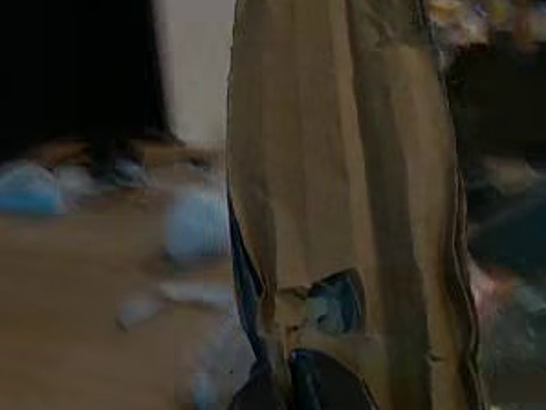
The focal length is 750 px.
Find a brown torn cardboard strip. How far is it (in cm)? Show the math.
Position in the image: (345, 180)
Edge pixels: (259, 309), (466, 275)
Size in the image = sqrt((466 - 259)^2 + (309 - 275)^2) = 210 px
Actual size ≈ 3.5 cm
Depth = focal length * actual size / size in the image = 750 * 3.5 / 210 = 12.5 cm
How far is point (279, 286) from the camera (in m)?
0.130
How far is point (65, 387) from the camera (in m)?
0.372
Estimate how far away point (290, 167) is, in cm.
13.8
